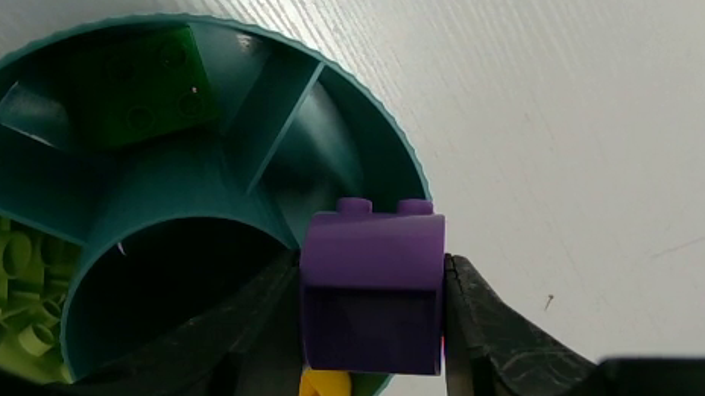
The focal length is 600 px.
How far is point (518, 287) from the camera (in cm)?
33.2
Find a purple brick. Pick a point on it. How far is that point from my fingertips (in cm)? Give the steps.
Where the fingertips would meet: pixel (375, 267), depth: about 14.9 cm
Purple brick: pixel (371, 339), depth: about 13.8 cm
Ahead = object depth - fingertip depth = 13.8 - 14.9 = -1.1 cm
Right of the fingertips: about -0.1 cm
Down from the fingertips: about 1.5 cm
Total distance = sqrt(ahead^2 + right^2 + down^2) = sqrt((-1.1)^2 + (-0.1)^2 + 1.5^2) = 1.9 cm
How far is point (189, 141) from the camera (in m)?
0.20
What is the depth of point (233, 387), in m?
0.08
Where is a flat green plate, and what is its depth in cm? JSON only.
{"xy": [134, 85], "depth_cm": 18.8}
